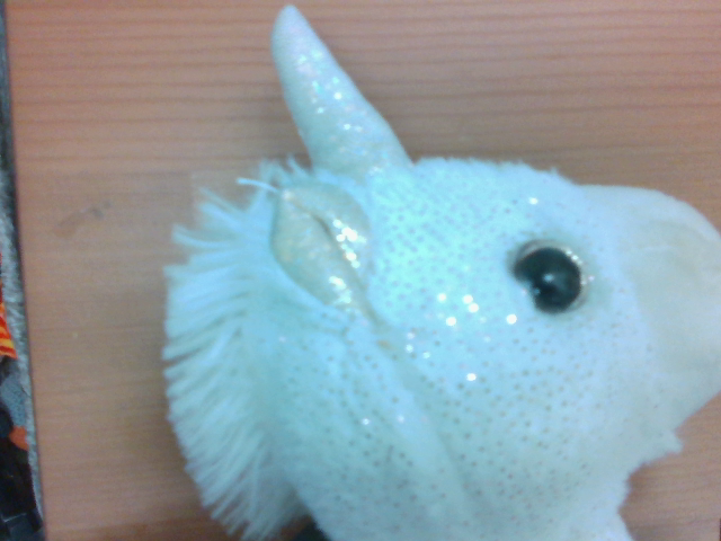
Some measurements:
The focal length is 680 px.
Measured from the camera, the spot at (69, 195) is 5.4 in away.
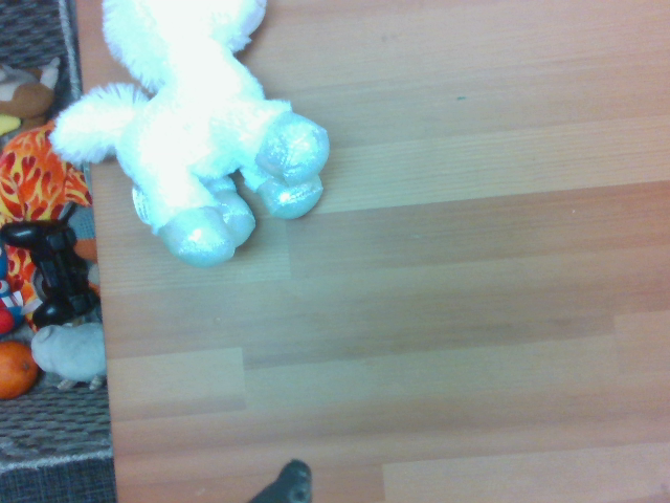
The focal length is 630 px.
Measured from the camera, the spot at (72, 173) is 33.7 in away.
